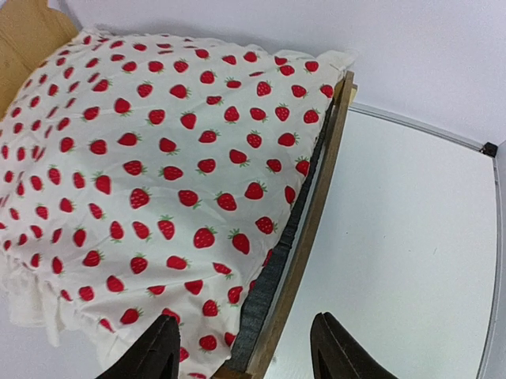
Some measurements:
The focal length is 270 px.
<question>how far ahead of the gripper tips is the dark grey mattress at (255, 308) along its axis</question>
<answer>10.3 centimeters from the fingertips.</answer>
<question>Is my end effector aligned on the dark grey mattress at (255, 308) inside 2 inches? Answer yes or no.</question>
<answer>No</answer>
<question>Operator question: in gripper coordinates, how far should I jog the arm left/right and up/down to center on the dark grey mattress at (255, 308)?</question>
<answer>It's 1.0 centimeters right and 11.5 centimeters down in the gripper's frame.</answer>
